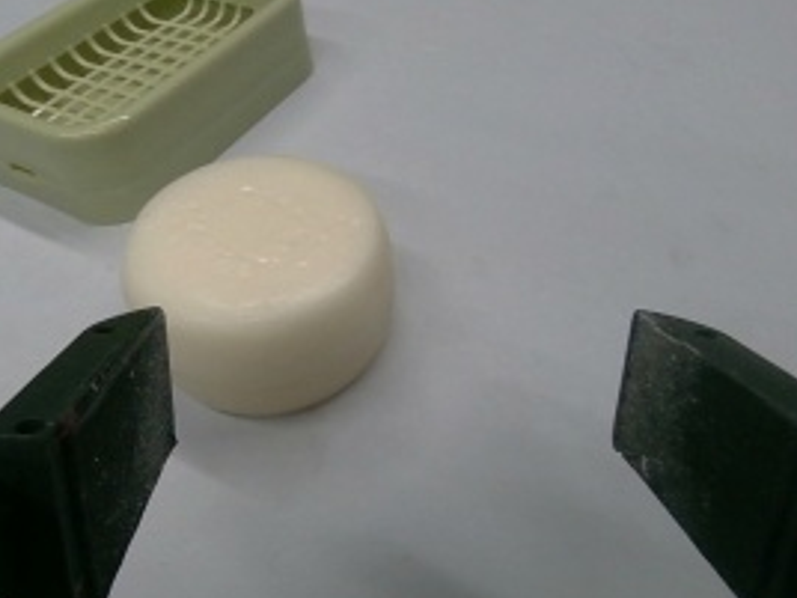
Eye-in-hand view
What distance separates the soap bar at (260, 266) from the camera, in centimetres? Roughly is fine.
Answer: I'd say 14 cm.
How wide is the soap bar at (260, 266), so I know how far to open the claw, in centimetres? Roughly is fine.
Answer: Somewhere near 6 cm.
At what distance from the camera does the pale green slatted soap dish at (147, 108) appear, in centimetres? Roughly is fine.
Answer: I'd estimate 20 cm.
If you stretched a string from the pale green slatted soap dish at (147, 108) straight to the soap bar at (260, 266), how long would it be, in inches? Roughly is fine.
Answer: Approximately 3 in.
